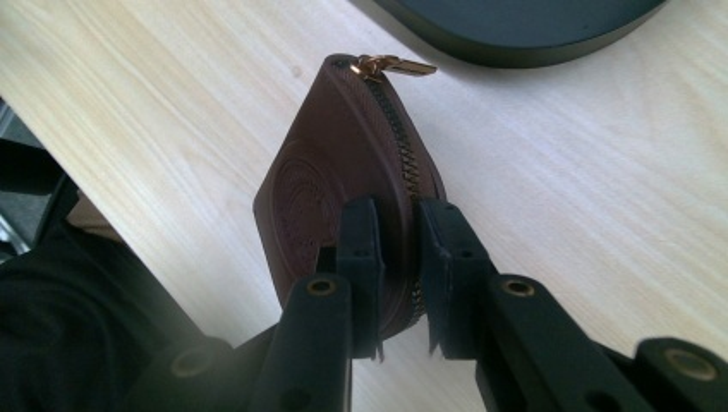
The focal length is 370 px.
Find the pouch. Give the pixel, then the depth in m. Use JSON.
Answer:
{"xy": [344, 181], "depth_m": 0.135}

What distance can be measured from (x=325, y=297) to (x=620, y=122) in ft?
0.535

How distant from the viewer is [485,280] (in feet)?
0.245

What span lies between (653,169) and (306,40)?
0.579 feet

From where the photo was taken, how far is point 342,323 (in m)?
0.062

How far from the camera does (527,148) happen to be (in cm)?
17.4

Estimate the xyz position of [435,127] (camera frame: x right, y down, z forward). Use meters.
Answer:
(0.035, -0.038, 0.184)

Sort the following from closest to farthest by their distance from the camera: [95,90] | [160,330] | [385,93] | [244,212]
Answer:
[385,93], [244,212], [95,90], [160,330]

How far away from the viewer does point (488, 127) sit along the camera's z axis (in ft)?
0.584

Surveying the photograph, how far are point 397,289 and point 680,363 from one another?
7.1 cm

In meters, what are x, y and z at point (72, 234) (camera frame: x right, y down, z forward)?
(-0.249, 0.025, 0.318)

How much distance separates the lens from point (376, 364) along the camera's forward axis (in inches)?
7.80

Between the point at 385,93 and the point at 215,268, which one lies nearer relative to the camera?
the point at 385,93

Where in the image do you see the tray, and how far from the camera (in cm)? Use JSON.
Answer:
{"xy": [514, 26], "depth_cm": 15.2}

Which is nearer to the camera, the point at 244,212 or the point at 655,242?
the point at 655,242

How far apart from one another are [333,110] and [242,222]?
0.108 metres

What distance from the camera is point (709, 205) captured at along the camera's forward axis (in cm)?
15.8

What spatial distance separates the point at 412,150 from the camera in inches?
4.77

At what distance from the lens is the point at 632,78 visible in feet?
0.531
